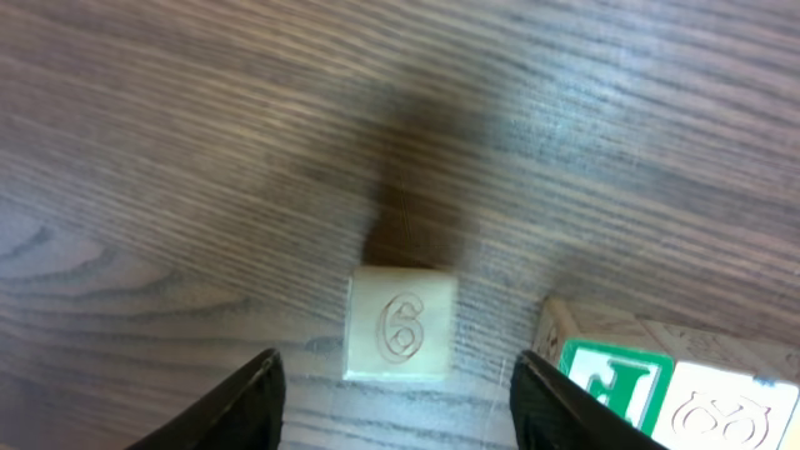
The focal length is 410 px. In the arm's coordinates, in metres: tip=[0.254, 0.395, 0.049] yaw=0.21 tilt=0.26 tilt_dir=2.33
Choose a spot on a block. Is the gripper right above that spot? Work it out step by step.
Block: at (401, 304)
Where the gripper would land: (408, 324)
Error right in the picture ~ -0.002 m
Error up in the picture ~ 0.006 m
Picture right, in the arm's axes = (cos(yaw), sin(yaw)) = (cos(0.21), sin(0.21)) = (0.978, 0.208)
Picture up, in the arm's axes = (-sin(yaw), cos(yaw)) = (-0.208, 0.978)
Move = error right * picture right + error up * picture up = -0.002 * (0.978, 0.208) + 0.006 * (-0.208, 0.978) = (-0.003, 0.005) m
Goal = tip + move = (0.254, 0.395) + (-0.003, 0.005) = (0.251, 0.400) m
Length of the move = sqrt((-0.003)**2 + 0.005**2) = 0.006 m
Lined up (within 0.02 m)? 0.006 < 0.02, so yes
